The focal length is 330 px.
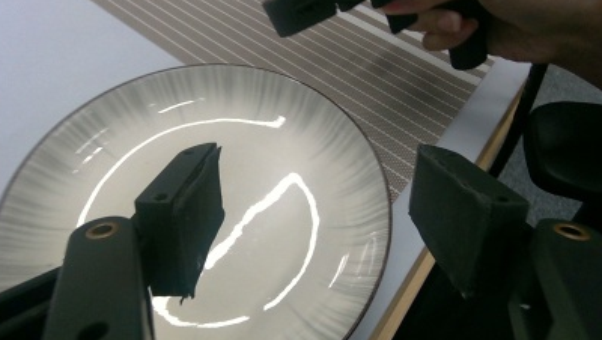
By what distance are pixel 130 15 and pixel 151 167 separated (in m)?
0.190

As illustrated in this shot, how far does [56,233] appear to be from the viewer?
160 millimetres

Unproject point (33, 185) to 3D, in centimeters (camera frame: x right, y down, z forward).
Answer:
(-13.4, 0.8, 15.9)

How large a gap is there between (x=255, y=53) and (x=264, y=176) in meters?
0.134

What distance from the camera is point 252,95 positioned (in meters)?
0.211

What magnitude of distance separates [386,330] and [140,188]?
0.159 meters

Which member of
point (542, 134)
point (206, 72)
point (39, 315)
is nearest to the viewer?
point (39, 315)

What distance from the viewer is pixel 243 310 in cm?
15.8

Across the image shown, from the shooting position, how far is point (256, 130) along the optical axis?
21.4 cm

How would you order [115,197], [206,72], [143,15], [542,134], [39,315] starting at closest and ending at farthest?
[39,315]
[115,197]
[206,72]
[542,134]
[143,15]

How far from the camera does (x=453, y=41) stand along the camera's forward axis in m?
0.210

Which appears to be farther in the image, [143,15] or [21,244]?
[143,15]

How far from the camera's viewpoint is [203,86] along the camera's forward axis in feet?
0.681

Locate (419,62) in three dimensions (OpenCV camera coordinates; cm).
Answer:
(10.6, -9.6, 29.2)

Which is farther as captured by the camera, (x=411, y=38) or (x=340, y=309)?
(x=411, y=38)

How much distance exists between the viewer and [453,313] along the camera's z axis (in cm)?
18.6

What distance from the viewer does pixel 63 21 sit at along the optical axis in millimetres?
288

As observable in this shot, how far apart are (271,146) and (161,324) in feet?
0.379

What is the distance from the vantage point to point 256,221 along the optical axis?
0.611 feet

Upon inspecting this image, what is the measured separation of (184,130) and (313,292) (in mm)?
129

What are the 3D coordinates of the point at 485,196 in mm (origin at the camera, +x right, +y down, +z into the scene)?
(41, 6, 73)

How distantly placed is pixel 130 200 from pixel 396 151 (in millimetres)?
177

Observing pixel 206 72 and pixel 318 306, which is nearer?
pixel 318 306
